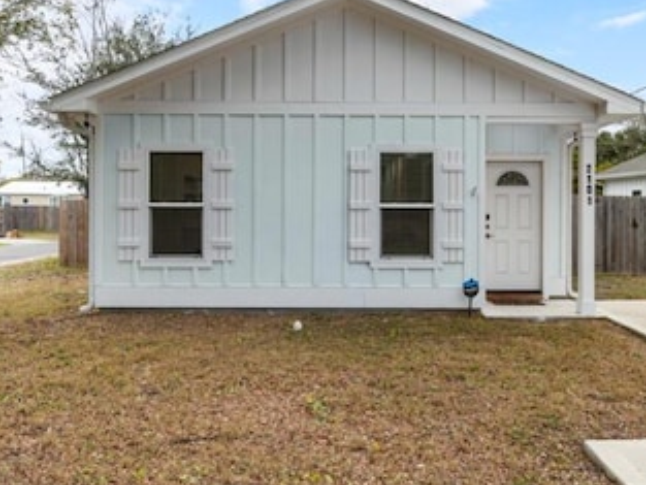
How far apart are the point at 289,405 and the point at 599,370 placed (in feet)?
9.34

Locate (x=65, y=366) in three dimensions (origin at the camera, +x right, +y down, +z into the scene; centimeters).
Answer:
(-236, 113, 604)

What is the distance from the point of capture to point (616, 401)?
4.79 m

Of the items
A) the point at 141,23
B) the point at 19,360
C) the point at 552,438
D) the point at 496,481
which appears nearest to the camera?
the point at 496,481

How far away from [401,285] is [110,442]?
16.1ft

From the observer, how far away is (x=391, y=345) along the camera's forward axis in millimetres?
6697

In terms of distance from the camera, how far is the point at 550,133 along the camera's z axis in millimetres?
9030

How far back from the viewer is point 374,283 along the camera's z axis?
8351mm

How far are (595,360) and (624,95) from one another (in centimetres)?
354

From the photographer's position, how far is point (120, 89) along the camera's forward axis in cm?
814

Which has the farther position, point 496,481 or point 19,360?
point 19,360

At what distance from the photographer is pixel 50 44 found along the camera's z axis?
10019 mm

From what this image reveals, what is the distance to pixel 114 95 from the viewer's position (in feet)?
27.0

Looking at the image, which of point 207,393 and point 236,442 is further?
point 207,393

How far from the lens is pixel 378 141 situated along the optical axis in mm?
8166

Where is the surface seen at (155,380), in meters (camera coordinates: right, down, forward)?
(-1.40, 1.16, 5.52)

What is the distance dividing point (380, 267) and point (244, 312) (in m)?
1.88

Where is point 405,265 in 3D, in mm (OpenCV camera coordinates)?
(1087, 282, 8290)

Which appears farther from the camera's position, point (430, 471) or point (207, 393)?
point (207, 393)

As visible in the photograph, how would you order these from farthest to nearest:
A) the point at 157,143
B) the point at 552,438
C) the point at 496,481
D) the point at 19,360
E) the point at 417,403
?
the point at 157,143, the point at 19,360, the point at 417,403, the point at 552,438, the point at 496,481

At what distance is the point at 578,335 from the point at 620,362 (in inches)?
46.9

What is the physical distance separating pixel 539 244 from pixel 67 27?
891 centimetres

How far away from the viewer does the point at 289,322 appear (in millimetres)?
7941
